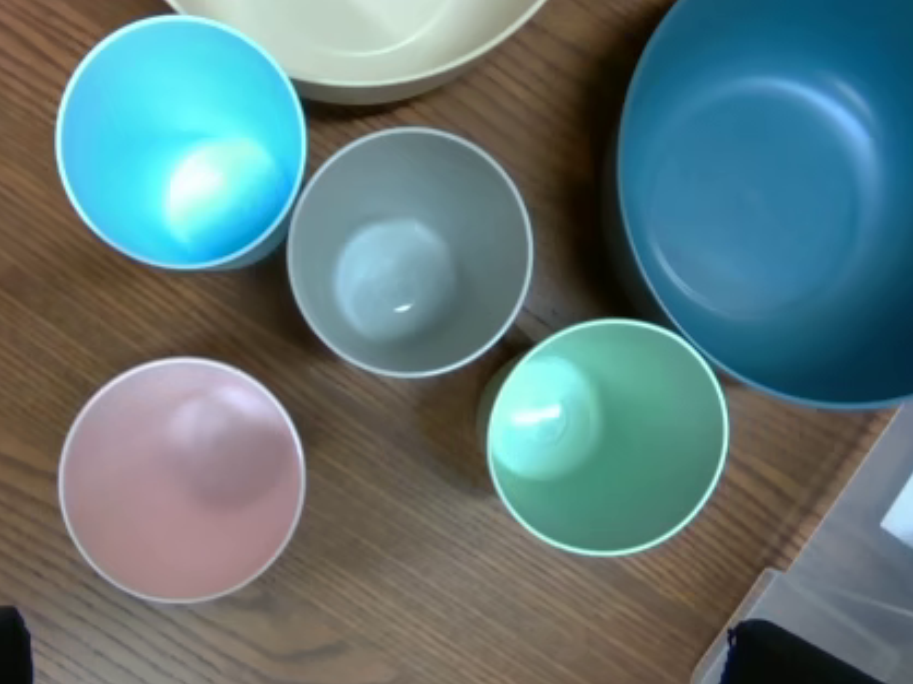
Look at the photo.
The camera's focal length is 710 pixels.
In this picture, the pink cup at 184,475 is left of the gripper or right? left
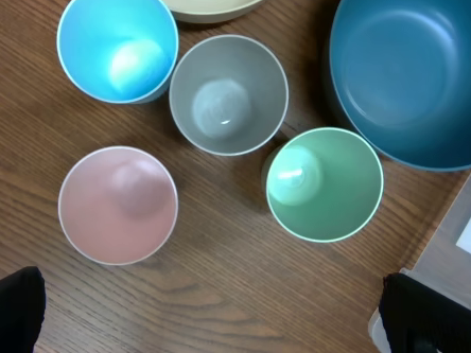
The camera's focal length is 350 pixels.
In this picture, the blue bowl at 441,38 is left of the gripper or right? right
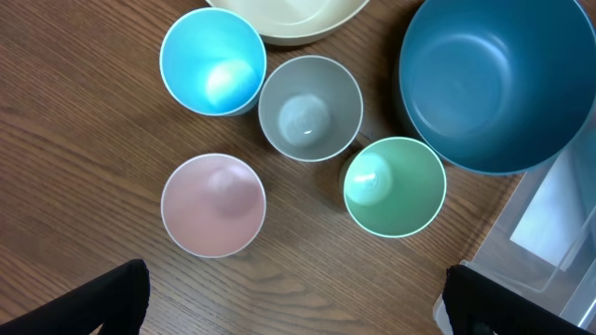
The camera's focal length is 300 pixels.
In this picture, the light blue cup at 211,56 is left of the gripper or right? left
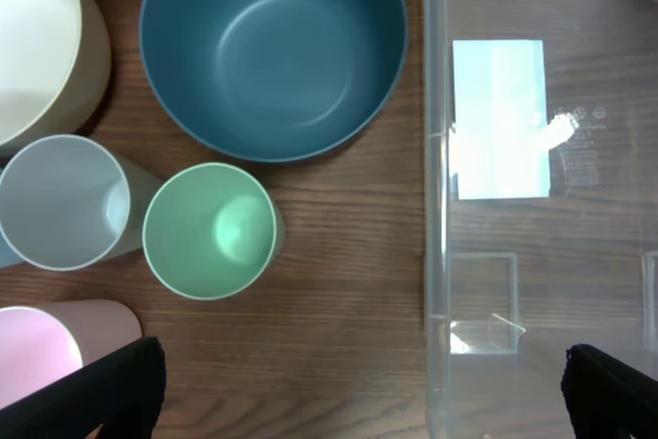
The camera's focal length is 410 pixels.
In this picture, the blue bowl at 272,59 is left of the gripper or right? left
